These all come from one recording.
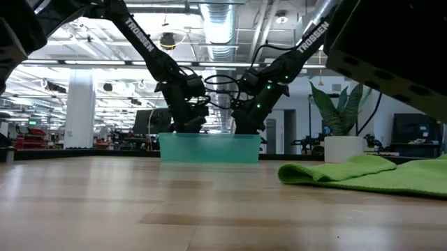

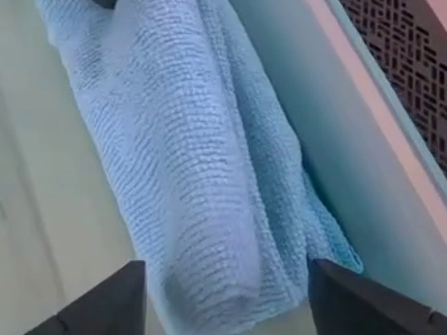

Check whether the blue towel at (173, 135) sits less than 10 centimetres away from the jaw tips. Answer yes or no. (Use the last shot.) yes
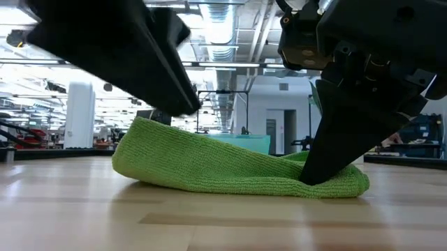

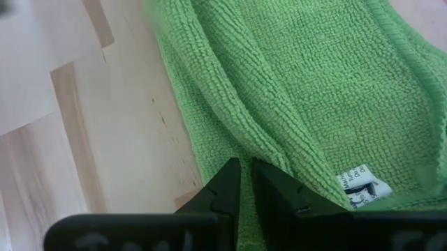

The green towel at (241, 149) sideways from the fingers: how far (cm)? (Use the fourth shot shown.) 0.2 to the left
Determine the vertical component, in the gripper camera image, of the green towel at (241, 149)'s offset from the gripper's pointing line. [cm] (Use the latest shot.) 0.7 up
